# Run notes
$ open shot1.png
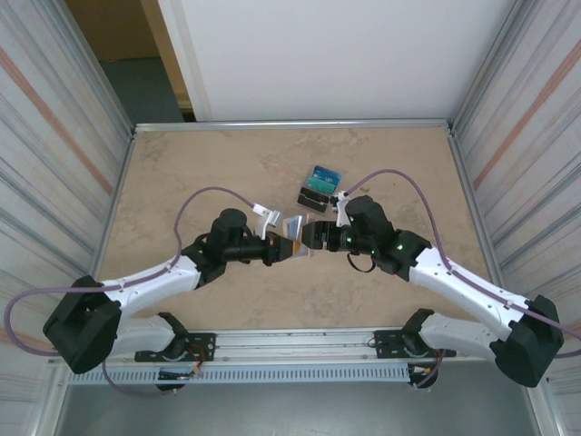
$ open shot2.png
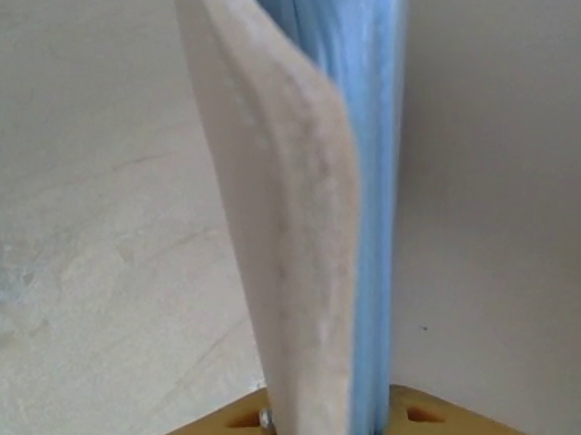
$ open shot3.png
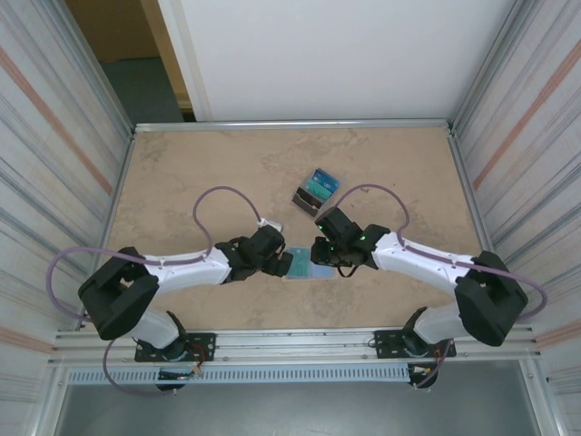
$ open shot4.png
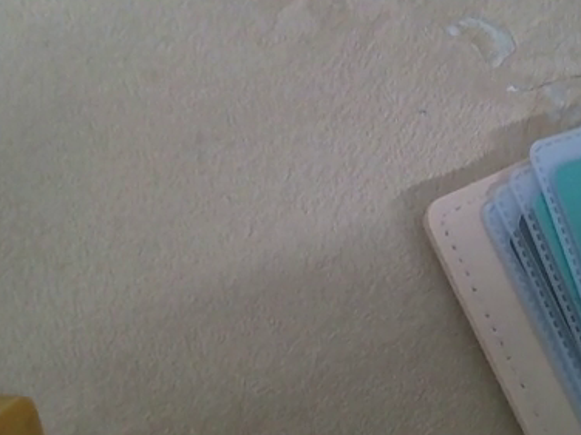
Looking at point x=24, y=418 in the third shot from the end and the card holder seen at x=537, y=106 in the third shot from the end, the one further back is point x=24, y=418 in the third shot from the end.
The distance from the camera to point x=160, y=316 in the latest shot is 13.0 cm.
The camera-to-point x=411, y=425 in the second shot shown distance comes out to 7.6 cm.
